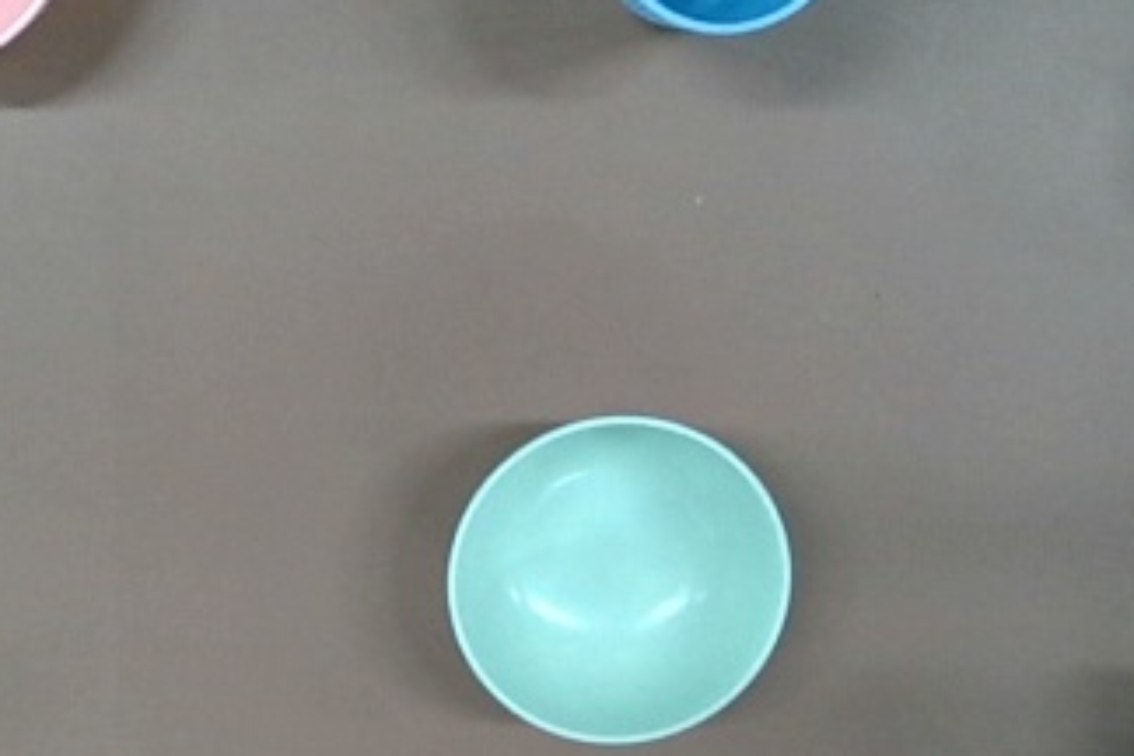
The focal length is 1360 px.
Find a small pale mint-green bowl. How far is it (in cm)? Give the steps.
Position in the image: (621, 575)
Edge pixels: (449, 581), (792, 581)
Span in pixels = 792 - 449 = 343 px
Actual span ≈ 13.8 cm
Depth = focal length * actual span / span in pixels = 1360 * 13.8 / 343 = 54.7 cm
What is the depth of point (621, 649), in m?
0.58
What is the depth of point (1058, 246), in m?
0.55
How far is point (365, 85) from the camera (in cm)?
54.3
